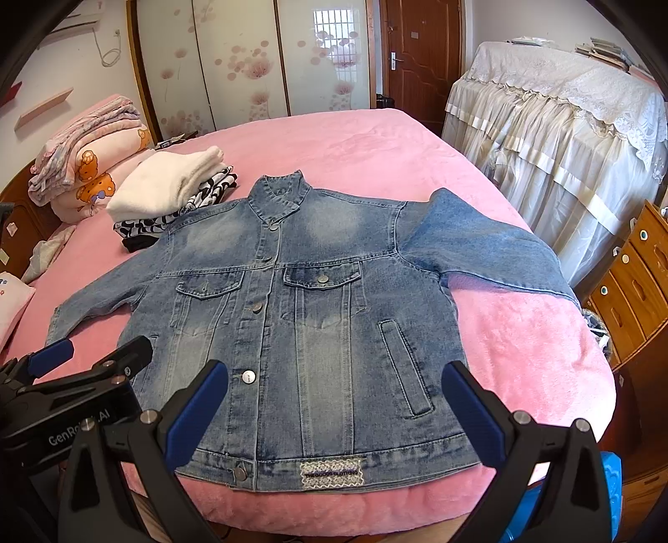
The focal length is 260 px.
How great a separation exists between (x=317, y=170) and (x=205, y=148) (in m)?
0.85

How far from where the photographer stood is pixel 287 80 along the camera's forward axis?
1.56 m

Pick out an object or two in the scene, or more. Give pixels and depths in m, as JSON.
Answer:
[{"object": "patterned label", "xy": [332, 471], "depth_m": 0.214}]

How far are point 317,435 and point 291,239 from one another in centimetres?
33.9

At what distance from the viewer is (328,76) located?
5.118ft

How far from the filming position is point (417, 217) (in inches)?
18.06

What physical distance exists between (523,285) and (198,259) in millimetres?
590

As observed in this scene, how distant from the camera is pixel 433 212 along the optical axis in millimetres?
423

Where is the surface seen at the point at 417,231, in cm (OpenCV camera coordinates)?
(14.3, -9.8, 42.0)

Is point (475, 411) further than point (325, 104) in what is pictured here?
No

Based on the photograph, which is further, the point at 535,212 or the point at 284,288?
the point at 535,212

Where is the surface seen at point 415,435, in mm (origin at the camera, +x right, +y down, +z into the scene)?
(86, 159, 232)

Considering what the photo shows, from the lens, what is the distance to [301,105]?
175.0cm

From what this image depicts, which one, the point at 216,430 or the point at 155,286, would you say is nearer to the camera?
the point at 216,430

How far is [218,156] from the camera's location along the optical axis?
0.59 meters

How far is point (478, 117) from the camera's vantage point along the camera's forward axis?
1.07m

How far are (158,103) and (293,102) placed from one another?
53.39 inches

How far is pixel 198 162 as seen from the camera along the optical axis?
1.712 ft
